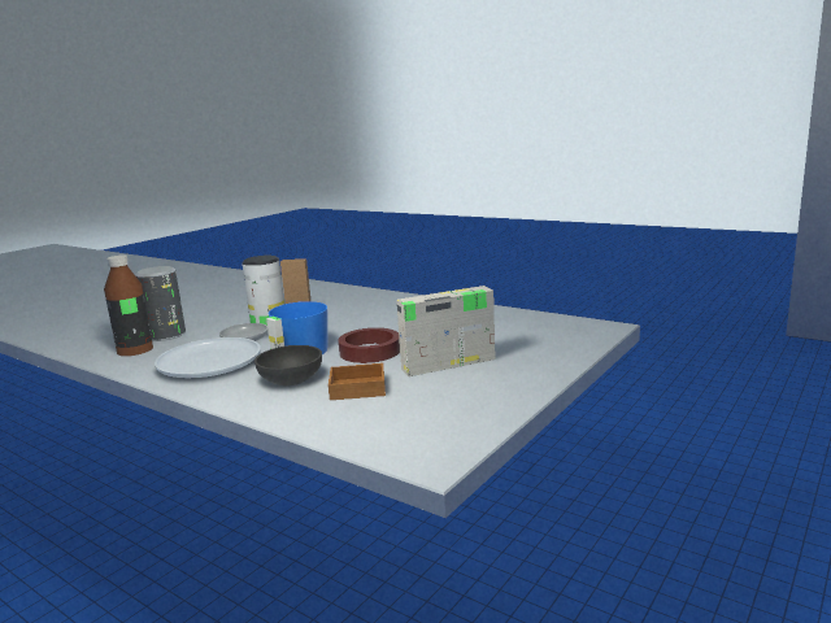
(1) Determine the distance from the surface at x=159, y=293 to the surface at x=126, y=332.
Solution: Approx. 9.0 centimeters
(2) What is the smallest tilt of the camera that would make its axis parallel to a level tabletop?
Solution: Approx. 17 degrees
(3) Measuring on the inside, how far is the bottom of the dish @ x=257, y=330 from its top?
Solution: Approx. 1.1 centimeters
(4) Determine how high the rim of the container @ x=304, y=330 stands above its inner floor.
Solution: Approx. 6.8 centimeters
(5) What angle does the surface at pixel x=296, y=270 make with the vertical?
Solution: Approx. 0 degrees
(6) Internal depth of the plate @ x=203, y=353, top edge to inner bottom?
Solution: Approx. 1.3 centimeters
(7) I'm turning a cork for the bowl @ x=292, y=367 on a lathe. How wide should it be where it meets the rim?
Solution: Approx. 9.0 centimeters
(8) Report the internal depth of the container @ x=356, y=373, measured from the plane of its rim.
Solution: Approx. 1.9 centimeters
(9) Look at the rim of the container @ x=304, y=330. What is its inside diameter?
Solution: Approx. 9.0 centimeters
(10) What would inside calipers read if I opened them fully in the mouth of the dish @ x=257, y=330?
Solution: Approx. 7.8 centimeters
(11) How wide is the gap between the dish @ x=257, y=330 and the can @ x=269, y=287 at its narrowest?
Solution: Approx. 0.8 centimeters
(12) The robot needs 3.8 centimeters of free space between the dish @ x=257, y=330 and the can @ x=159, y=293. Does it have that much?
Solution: Yes
